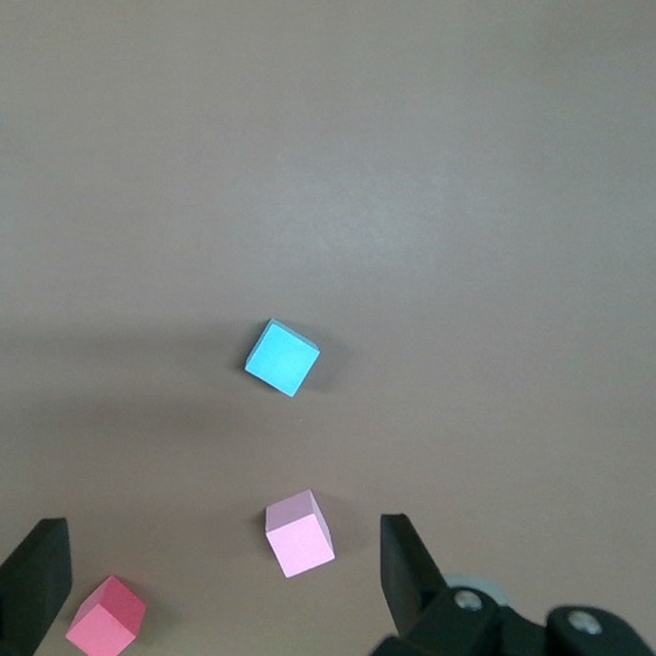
How far ahead along the tool axis is the teal-blue foam cube at (x=283, y=356) from the TCP? (in inches) Number only. 15.9
Does the teal-blue foam cube at (x=283, y=356) lie on the left-hand or right-hand side of the gripper? right
